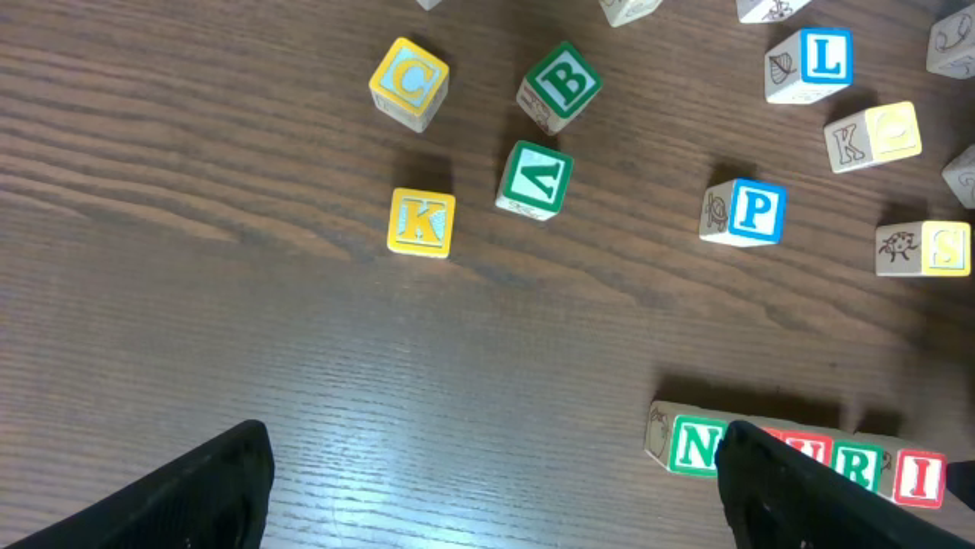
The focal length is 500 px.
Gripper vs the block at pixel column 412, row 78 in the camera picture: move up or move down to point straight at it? Camera frame says up.
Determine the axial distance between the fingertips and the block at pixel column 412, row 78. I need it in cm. I'd say 18.7 centimeters.
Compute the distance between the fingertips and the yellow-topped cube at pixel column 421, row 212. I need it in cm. The yellow-topped cube at pixel column 421, row 212 is 16.1 centimeters away.
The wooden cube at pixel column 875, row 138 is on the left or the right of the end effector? My answer: right.
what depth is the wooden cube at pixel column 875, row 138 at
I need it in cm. Somewhere near 26.7 centimeters.
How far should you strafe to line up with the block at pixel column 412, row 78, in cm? Approximately 3.8 centimeters left.
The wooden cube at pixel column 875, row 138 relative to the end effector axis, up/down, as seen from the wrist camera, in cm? Just 2.1 centimeters up.
